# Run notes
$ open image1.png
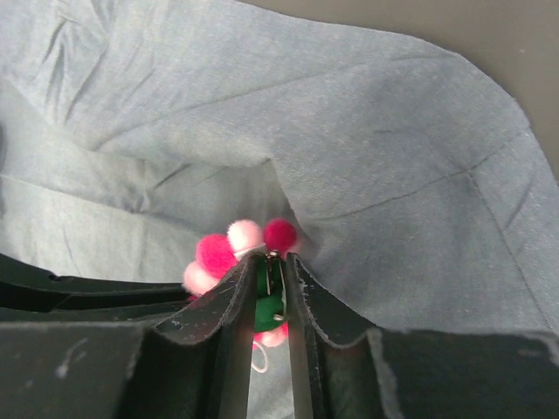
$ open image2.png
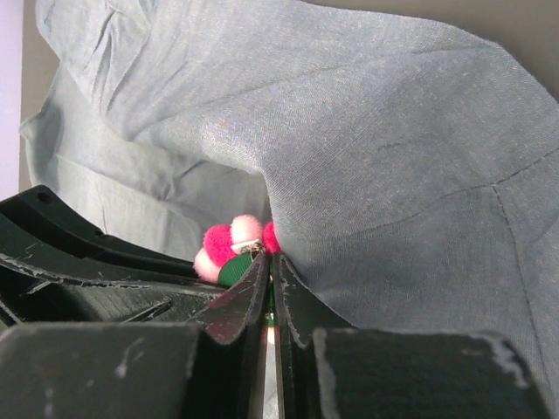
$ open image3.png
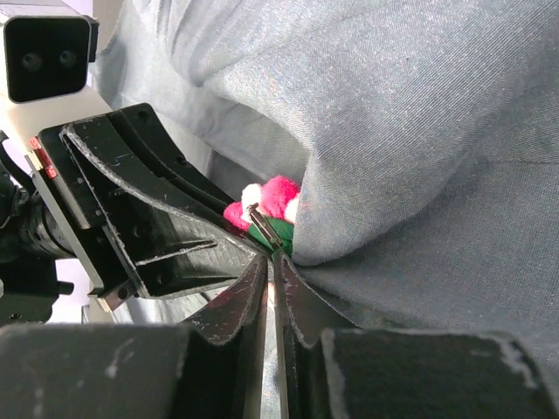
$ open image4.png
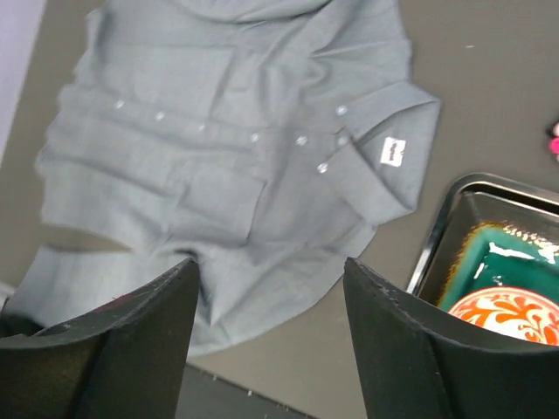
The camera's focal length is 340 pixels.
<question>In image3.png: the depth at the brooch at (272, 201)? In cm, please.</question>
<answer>15 centimetres</answer>
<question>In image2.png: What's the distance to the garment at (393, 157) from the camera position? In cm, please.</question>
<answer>12 centimetres</answer>
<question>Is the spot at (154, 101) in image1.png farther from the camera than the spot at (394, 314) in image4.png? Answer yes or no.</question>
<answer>Yes</answer>
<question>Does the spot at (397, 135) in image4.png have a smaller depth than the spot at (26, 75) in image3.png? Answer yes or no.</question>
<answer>No</answer>
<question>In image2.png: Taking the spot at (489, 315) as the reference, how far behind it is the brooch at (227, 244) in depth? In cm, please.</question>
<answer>4 centimetres</answer>
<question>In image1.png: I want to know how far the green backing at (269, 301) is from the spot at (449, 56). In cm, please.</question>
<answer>12 centimetres</answer>
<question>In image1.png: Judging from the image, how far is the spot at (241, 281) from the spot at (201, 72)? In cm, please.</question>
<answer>13 centimetres</answer>
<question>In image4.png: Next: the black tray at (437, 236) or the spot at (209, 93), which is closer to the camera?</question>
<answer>The black tray at (437, 236)</answer>
